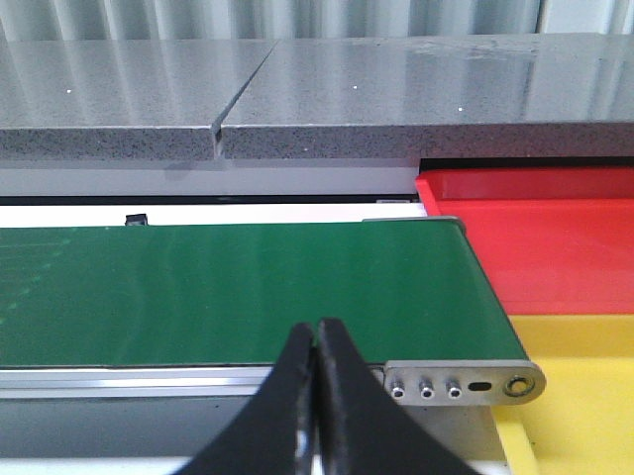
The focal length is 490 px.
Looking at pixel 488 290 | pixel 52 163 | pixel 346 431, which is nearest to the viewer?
pixel 346 431

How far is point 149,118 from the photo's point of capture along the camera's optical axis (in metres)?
0.55

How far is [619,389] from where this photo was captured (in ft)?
1.04

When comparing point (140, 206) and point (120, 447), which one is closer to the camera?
point (120, 447)

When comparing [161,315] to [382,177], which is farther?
[382,177]

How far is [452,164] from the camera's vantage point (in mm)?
549

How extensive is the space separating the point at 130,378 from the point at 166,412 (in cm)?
5.9

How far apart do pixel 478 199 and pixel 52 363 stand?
17.82 inches

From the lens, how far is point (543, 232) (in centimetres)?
49.4

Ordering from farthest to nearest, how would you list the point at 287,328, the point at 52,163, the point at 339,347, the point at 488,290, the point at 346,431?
the point at 52,163, the point at 488,290, the point at 287,328, the point at 339,347, the point at 346,431

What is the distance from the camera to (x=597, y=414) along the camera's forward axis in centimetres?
30.2

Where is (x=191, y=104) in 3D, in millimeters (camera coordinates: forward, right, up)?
(599, -150, 149)

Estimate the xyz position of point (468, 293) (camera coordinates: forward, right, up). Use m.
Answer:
(0.301, 0.095, -0.042)

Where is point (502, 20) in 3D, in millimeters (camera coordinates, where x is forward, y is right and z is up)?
(1052, 403, 440)

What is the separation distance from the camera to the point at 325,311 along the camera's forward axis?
0.29 meters

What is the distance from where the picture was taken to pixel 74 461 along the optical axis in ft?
0.94

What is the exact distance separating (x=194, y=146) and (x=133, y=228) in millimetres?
170

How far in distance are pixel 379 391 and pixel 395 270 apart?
24.7 centimetres

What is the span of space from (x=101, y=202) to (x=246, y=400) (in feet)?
1.32

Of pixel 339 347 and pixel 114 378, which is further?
pixel 114 378

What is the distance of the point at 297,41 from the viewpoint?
1.02 m

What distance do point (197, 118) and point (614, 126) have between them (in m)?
0.44

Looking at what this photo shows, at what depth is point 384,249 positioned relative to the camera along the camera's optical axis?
1.139 feet
